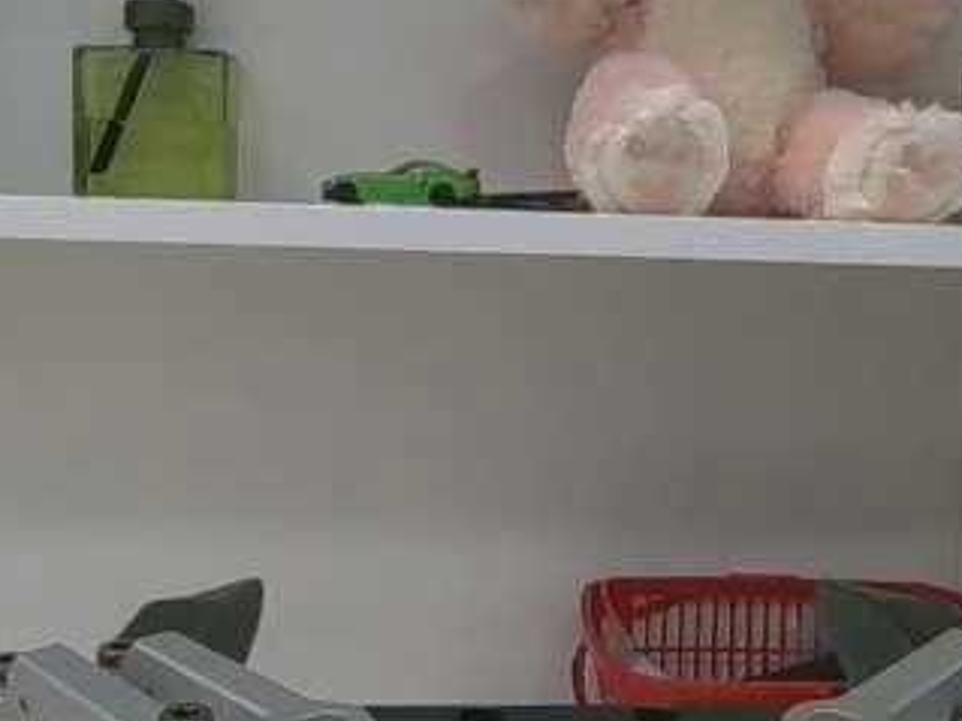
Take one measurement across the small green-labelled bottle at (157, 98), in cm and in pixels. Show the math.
Real size ≈ 9.3 cm
Edges: (73, 98), (233, 98)
Size in the image = 233 − 73 = 160 px
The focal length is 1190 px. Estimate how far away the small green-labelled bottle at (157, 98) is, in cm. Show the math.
Distance from the camera = focal length × real size / size in the image = 1190 × 9.3 / 160 = 69.2 cm
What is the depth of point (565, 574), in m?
0.77
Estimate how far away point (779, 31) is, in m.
0.62
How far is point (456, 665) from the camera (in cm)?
77.2
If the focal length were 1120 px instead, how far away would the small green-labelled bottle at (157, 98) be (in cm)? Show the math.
Distance from the camera = focal length × real size / size in the image = 1120 × 9.3 / 160 = 65.1 cm
